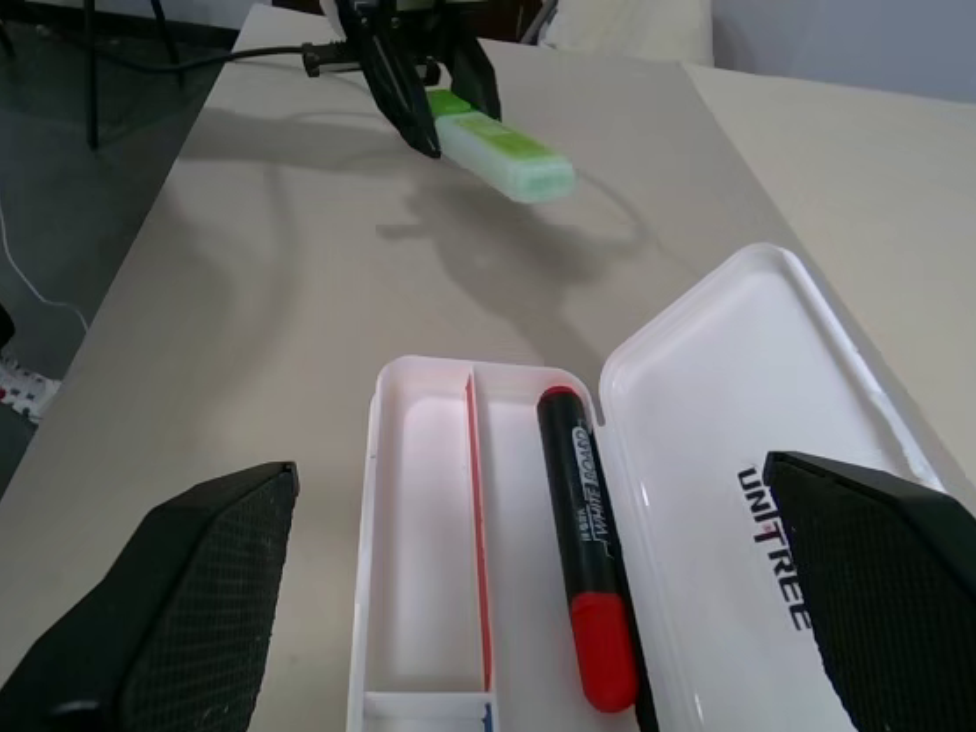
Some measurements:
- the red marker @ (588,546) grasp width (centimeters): 1.9
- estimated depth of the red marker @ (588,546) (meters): 0.232
